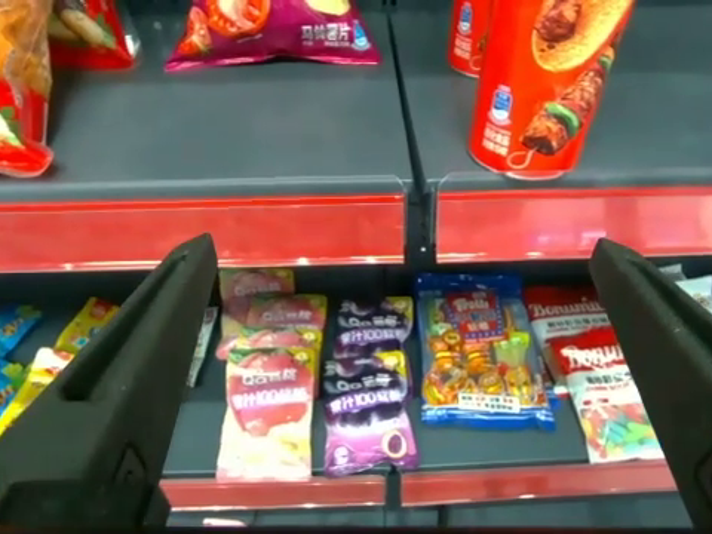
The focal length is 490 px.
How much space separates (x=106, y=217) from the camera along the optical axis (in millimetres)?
272

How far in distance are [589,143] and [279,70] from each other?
0.229 metres

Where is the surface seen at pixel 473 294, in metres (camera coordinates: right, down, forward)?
(0.163, 0.038, 0.673)

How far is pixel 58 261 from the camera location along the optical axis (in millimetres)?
283

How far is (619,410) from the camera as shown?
22.63 inches

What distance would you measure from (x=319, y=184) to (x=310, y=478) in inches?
15.88

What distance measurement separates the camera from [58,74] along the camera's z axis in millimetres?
380

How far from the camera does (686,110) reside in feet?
1.074

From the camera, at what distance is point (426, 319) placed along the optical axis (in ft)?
2.122

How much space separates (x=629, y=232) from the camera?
0.273 m

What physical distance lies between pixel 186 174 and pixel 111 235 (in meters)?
0.053

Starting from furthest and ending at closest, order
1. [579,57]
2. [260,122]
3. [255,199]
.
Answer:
[260,122] > [255,199] > [579,57]

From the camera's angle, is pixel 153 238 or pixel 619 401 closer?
pixel 153 238

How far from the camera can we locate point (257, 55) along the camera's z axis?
376mm

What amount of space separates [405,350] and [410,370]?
0.095 ft

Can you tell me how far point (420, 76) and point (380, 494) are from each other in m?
0.443

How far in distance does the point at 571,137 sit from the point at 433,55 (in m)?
0.181

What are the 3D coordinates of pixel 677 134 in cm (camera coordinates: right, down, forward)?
(20.4, -8.4, 30.3)

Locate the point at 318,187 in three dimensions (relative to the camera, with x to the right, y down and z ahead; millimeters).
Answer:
(-21, -43, 267)

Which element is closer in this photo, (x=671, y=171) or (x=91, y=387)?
(x=91, y=387)

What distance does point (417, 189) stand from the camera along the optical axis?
10.96 inches

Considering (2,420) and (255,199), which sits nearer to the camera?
(255,199)

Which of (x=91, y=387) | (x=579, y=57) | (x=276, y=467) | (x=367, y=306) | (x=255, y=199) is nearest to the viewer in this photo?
(x=91, y=387)
